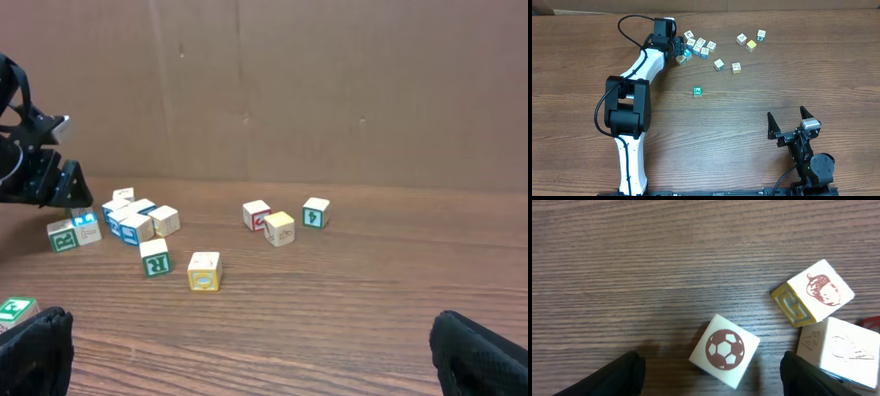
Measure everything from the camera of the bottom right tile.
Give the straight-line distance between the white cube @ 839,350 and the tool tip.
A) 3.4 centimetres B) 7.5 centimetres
B) 7.5 centimetres
